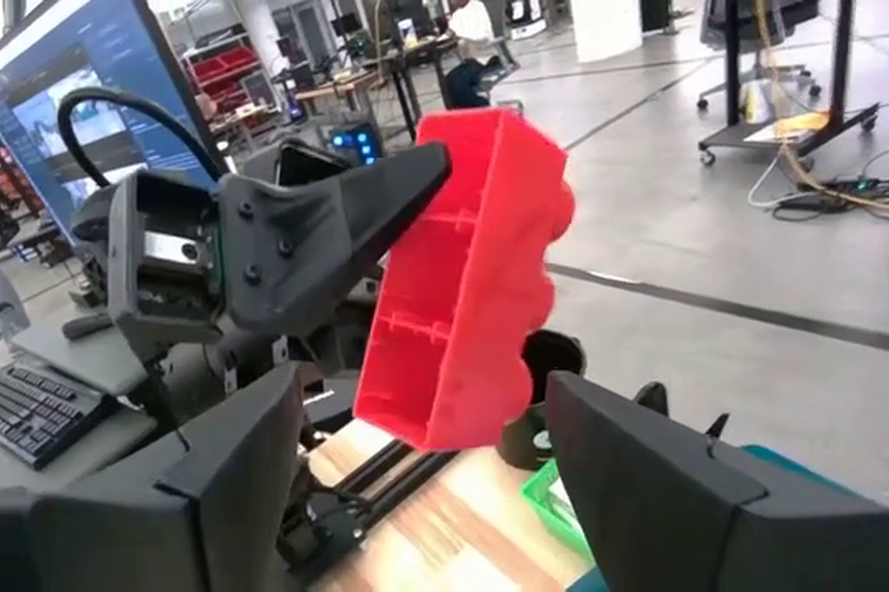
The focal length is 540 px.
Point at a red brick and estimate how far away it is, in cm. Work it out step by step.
Pixel: (465, 280)
Edges: (431, 449), (509, 108)
Span in pixels = √((509 − 431)² + (449 − 108)²) = 350 px
Actual span ≈ 9.6 cm
Depth = focal length × actual span / span in pixels = 540 × 9.6 / 350 = 14.8 cm
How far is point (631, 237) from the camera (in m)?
2.72
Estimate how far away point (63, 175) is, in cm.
105.3
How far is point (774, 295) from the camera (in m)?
2.01
